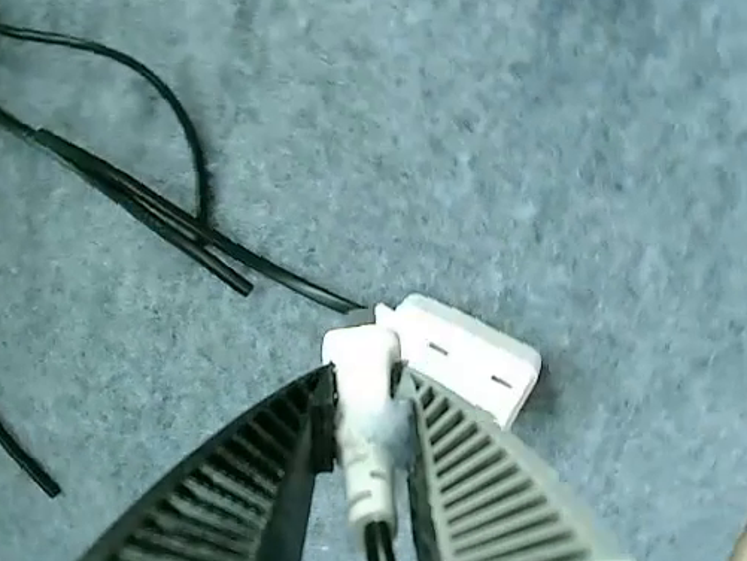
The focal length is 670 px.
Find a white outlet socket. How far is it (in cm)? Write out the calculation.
Location: (468, 358)
Edges: (395, 307), (529, 395)
Size in the image = √((529 − 395)² + (395 − 307)²) = 160 px
Real size ≈ 4.9 cm
Distance from the camera = focal length × real size ÷ size in the image = 670 × 4.9 ÷ 160 = 20.5 cm
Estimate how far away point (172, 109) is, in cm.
23.3
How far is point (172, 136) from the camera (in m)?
0.24
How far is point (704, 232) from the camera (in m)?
0.20
